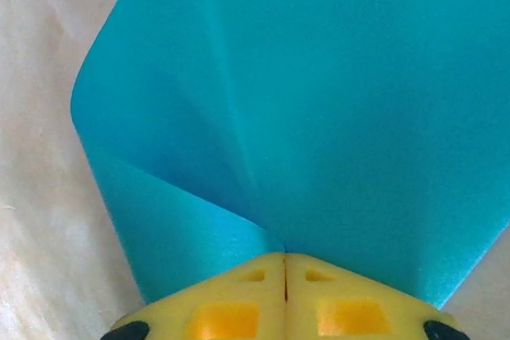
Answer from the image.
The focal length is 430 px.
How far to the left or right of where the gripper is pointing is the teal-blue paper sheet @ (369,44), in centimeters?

1.5 right

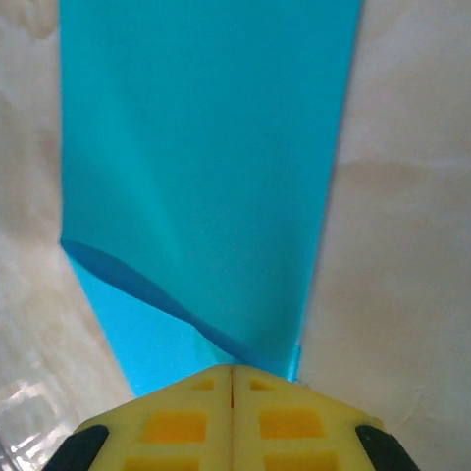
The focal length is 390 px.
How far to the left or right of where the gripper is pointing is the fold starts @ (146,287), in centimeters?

2.6 left

